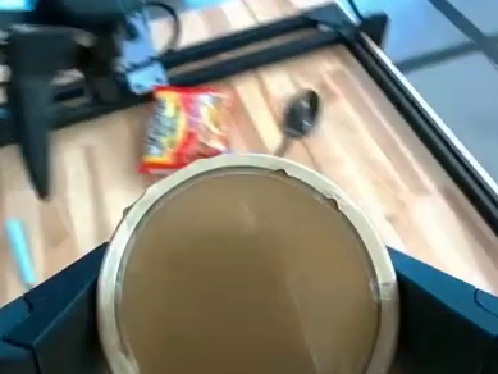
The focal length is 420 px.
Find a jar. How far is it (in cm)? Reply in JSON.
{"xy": [249, 300], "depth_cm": 8.0}
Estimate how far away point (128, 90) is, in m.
0.60
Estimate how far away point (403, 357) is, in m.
0.08
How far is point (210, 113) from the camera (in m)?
0.55
